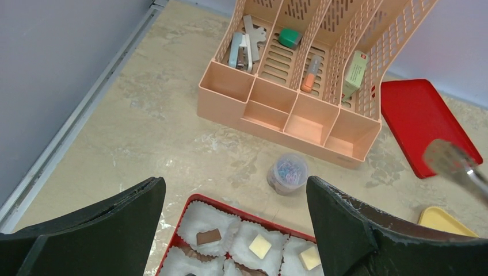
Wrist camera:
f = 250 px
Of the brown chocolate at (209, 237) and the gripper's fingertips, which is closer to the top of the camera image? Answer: the gripper's fingertips
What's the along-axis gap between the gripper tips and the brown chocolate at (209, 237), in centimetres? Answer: 5.7 cm
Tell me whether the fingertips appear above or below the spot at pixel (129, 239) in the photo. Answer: above
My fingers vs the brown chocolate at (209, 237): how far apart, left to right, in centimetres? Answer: 4.8 cm to the left
